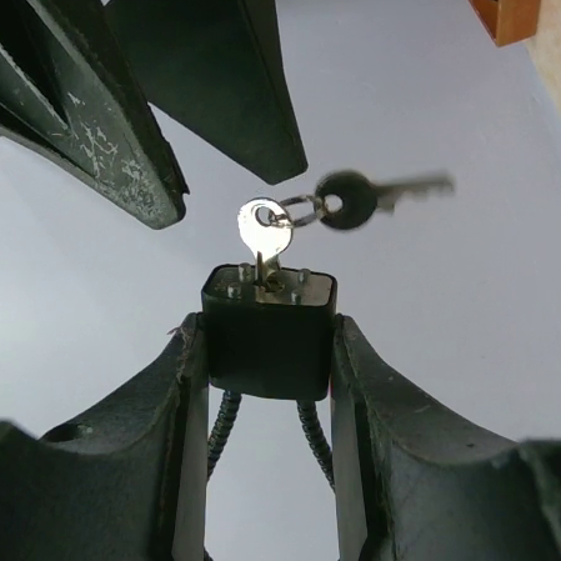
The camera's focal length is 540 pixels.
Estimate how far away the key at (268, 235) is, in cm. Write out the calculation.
Physical span ≈ 1.8 cm
Edge pixels: (256, 199), (280, 268)
Span in pixels = √((280 − 256)² + (268 − 199)²) = 73 px
Distance from the camera = focal length × physical span ÷ span in pixels = 540 × 1.8 ÷ 73 = 13.3 cm
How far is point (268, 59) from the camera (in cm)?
14.6
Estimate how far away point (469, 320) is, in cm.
67.5
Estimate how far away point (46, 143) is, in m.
0.129
